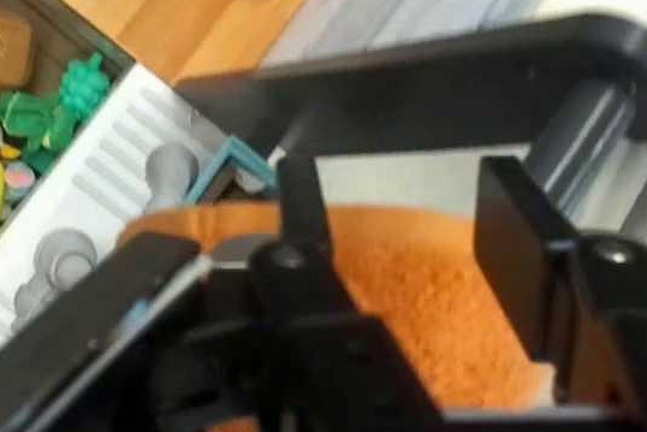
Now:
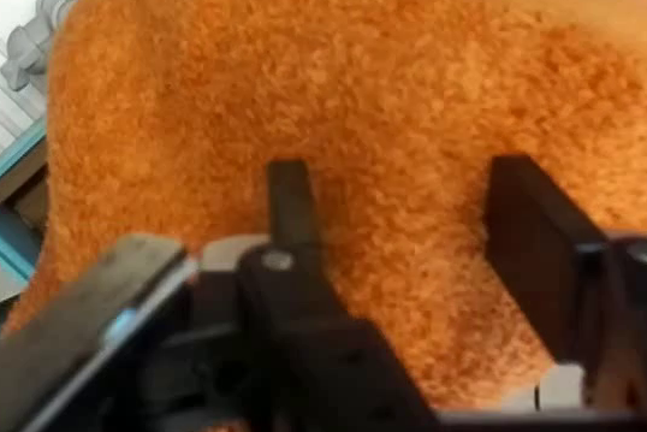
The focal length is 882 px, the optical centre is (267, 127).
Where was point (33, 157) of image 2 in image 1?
hidden
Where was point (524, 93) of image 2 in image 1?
hidden
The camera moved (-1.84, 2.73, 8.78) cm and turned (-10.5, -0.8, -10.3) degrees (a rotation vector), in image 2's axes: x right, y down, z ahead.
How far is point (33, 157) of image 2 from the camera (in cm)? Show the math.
Match in image 1: hidden, so can't triangulate
Depth by eye: about 47.7 cm
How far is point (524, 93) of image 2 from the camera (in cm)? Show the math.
Match in image 1: hidden, so can't triangulate
Depth by eye: about 16.5 cm
